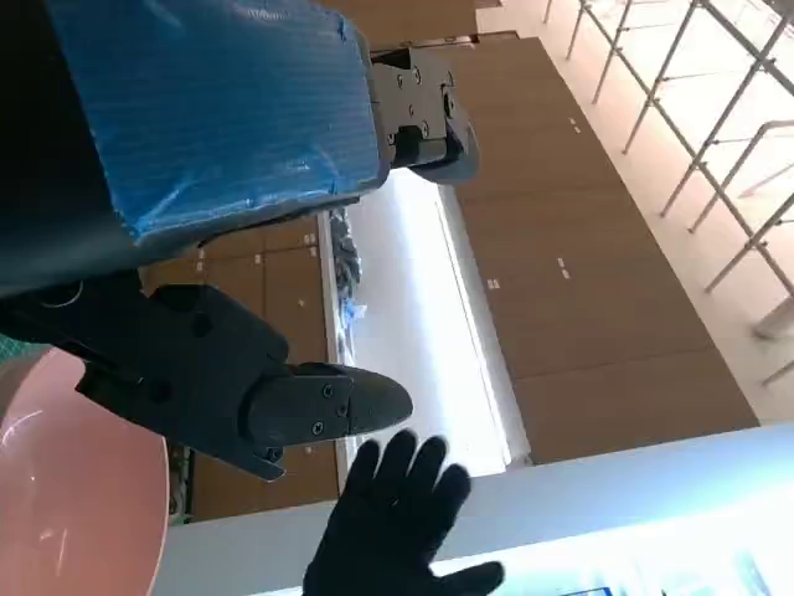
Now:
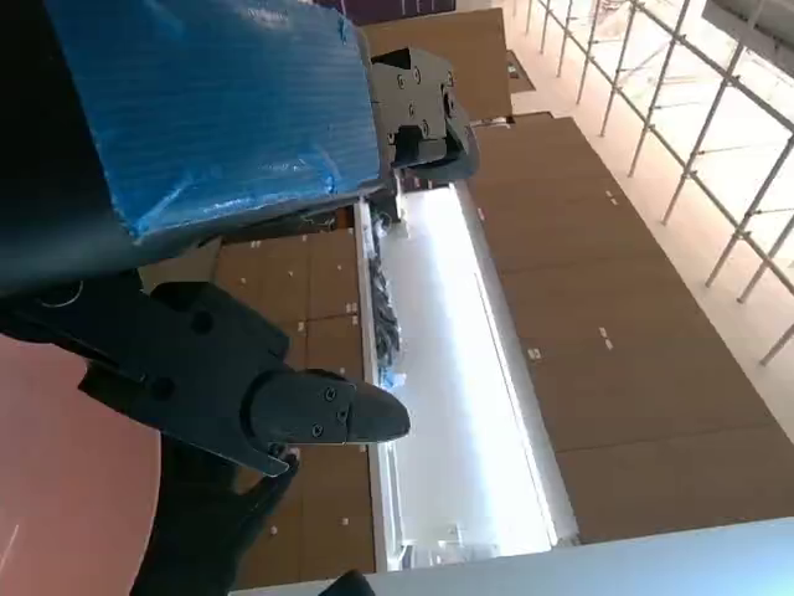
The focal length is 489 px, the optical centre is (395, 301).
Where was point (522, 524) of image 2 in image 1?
[479, 446]
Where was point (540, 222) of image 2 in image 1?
[502, 150]
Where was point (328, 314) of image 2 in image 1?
[286, 247]
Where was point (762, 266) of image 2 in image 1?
[714, 196]
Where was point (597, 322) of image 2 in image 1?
[555, 252]
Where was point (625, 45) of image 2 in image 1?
out of view
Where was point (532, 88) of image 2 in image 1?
[499, 5]
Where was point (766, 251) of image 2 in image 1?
[719, 182]
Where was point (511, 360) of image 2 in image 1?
[470, 288]
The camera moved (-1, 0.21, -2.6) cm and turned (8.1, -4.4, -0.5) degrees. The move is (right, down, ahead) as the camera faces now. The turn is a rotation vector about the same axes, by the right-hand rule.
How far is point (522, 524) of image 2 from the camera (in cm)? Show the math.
In image 1: (479, 446)
Lens distortion: small
With the camera's turn undone = (479, 446) rotated by (-8.1, 4.4, 0.5) degrees = (522, 529)
Disparity in y = 529 - 524 = 5 px, too small to triangulate
Estimated depth ~ 190.1 cm
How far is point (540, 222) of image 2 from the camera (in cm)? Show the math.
In image 1: (502, 150)
Lens distortion: small
With the camera's turn undone = (502, 150) rotated by (-8.1, 4.4, 0.5) degrees = (539, 222)
Disparity in x = 539 - 540 = -1 px, too small to triangulate
Estimated depth ~ 243.9 cm
